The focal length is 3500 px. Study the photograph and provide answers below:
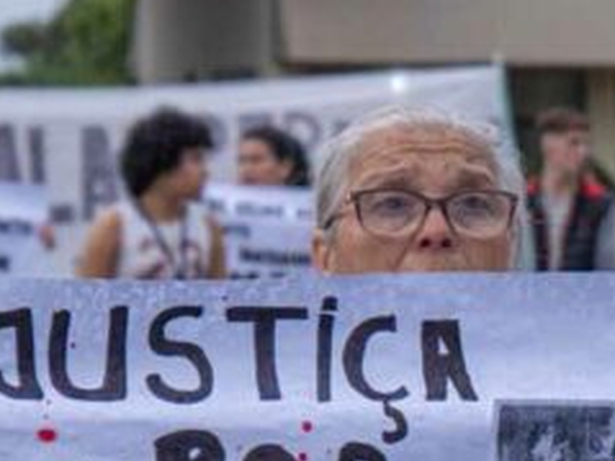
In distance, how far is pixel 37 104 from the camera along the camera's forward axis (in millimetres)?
20717

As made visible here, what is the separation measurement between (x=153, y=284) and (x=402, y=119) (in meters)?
0.52

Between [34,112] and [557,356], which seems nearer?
[557,356]

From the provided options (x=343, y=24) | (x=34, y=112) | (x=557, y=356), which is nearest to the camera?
(x=557, y=356)

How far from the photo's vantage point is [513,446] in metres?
3.63

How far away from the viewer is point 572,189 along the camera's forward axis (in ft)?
38.3

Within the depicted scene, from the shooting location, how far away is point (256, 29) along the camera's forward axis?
41675 millimetres

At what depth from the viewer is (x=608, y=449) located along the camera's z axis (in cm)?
360

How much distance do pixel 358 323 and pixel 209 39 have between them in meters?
41.6

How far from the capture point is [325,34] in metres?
40.3

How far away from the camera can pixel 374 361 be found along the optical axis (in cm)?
365

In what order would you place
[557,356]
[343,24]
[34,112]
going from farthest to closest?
[343,24], [34,112], [557,356]

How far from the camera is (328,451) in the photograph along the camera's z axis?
11.9 feet

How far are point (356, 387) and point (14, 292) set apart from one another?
371 millimetres

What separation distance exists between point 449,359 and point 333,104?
16857 mm

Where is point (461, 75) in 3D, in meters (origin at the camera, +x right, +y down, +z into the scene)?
(0.88, -0.88, 19.98)

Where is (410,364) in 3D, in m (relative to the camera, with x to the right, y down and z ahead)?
(0.11, 0.14, 3.65)

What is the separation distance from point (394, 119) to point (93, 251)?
6.25m

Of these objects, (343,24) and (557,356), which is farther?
(343,24)

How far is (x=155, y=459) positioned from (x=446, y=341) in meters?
0.33

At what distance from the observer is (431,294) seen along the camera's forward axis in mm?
3641

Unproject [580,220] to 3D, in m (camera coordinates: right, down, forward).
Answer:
(0.90, -0.03, 11.60)
